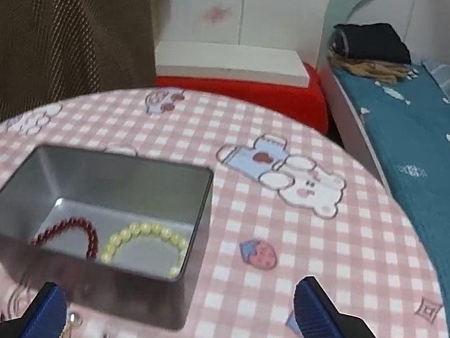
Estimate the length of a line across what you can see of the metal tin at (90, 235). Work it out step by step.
Real size ≈ 11.4 cm
Edges: (74, 303), (112, 152)
Size in pixels = √((112 - 74)² + (303 - 152)²) = 156 px
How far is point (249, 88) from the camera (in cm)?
123.4
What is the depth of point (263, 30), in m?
1.39
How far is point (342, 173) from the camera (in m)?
0.33
